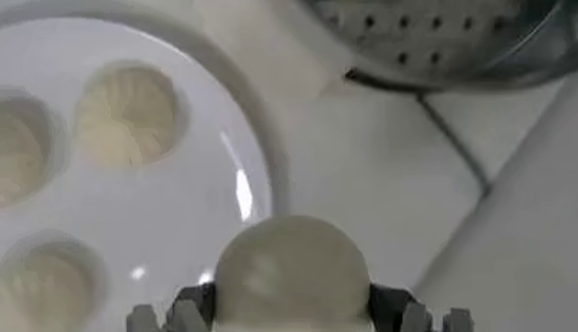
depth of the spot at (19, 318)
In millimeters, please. 354 millimeters.
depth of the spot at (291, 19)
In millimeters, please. 236 millimeters.
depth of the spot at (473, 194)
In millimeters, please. 514 millimeters.
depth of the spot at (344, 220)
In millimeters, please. 475 millimeters.
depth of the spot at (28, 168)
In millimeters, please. 357 millimeters.
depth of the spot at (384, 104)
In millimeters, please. 473 millimeters.
